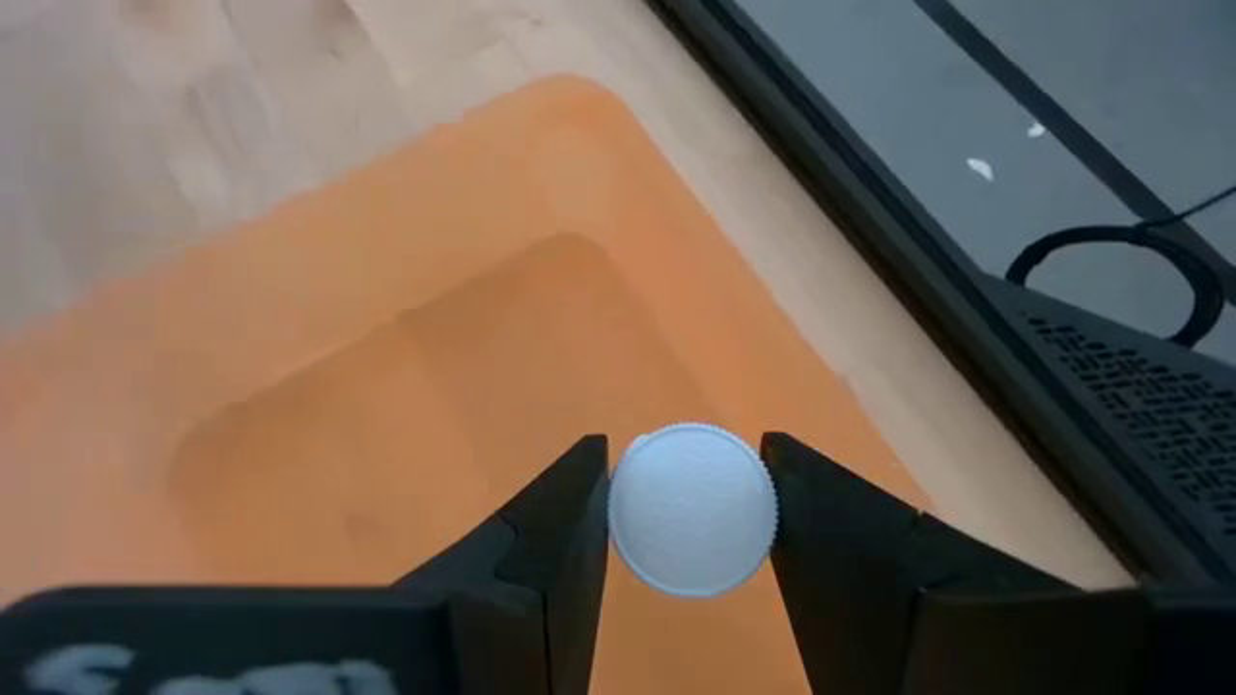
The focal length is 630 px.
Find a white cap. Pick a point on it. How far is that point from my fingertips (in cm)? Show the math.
Where the fingertips would meet: pixel (681, 457), depth: about 10.9 cm
White cap: pixel (692, 495), depth: about 9.1 cm
Ahead = object depth - fingertip depth = 9.1 - 10.9 = -1.8 cm
Right of the fingertips: about 0.0 cm
Down from the fingertips: about 0.2 cm
Straight-line distance = sqrt(ahead^2 + right^2 + down^2) = sqrt((-1.8)^2 + 0.0^2 + 0.2^2) = 1.8 cm
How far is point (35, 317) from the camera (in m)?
0.22
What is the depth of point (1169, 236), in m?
1.18
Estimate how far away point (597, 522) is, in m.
0.09
